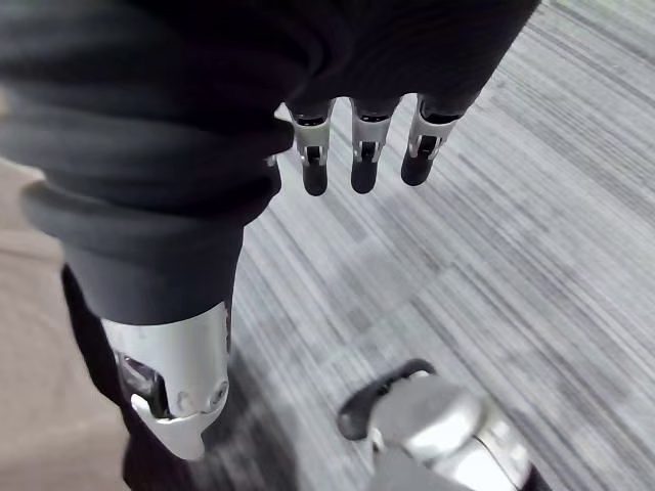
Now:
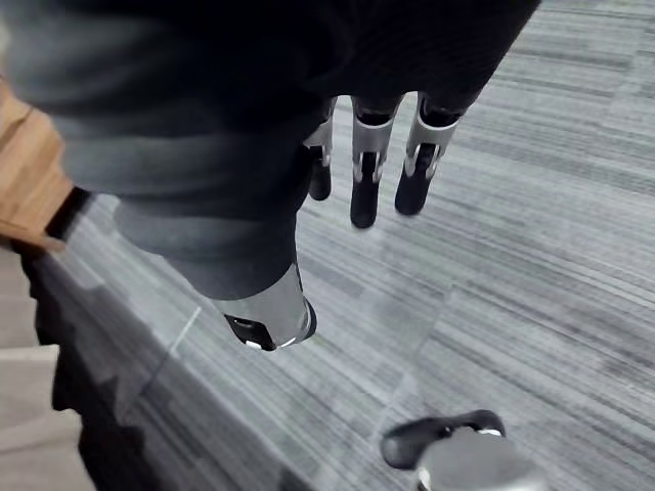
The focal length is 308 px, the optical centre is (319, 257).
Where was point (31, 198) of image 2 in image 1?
hidden
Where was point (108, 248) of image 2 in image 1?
hidden
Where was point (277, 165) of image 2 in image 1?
on the gripper
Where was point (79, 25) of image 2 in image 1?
on the gripper
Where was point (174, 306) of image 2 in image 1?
hidden
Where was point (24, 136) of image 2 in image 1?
out of view
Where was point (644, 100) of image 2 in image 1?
out of view
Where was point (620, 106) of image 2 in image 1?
out of view
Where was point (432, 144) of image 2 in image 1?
on the gripper
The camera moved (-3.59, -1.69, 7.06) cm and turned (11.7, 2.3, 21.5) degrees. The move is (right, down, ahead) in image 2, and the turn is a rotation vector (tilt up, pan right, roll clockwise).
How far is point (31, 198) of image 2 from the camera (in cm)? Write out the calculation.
Match in image 1: hidden, so can't triangulate
Depth by eye ≈ 91.2 cm
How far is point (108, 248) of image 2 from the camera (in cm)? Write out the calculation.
Match in image 1: hidden, so can't triangulate
Depth by eye ≈ 96.9 cm
